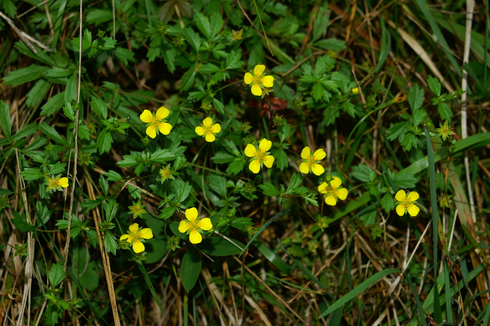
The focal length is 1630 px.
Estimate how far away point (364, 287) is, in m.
0.553
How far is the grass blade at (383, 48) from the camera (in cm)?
53.8
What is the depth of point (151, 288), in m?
0.576
